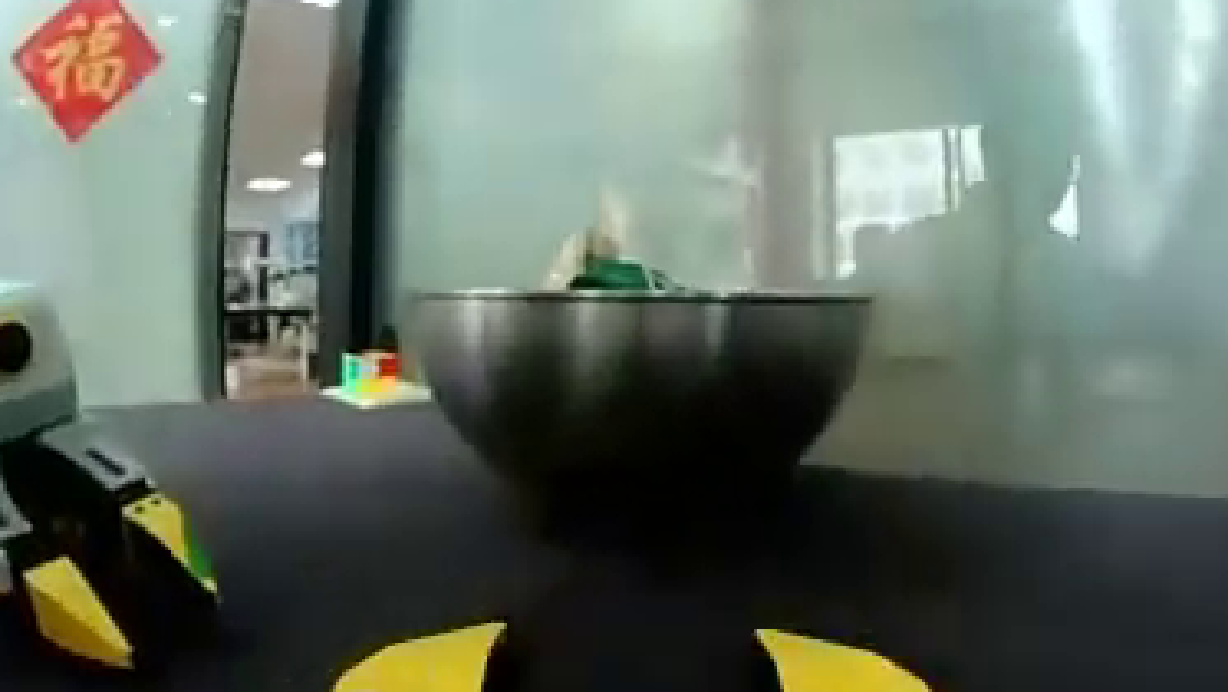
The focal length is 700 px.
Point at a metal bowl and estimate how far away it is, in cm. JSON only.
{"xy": [574, 387], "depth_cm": 30.8}
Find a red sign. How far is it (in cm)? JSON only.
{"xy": [90, 54], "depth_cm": 134.1}
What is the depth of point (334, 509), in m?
0.372
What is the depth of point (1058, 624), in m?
0.209
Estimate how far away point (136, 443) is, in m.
0.477
